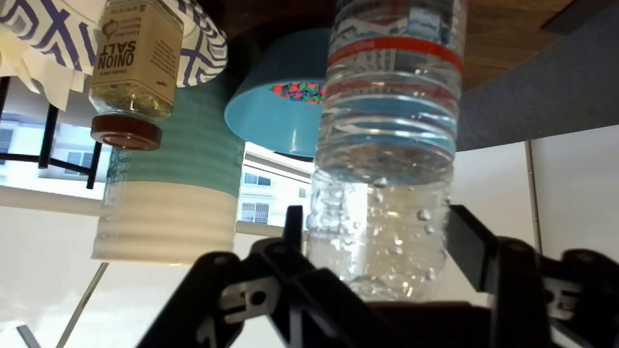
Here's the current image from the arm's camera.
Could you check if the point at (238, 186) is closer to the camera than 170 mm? no
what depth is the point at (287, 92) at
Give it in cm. 33 cm.
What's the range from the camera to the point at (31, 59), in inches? It's about 12 in away.
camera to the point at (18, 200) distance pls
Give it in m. Roughly 0.68 m.
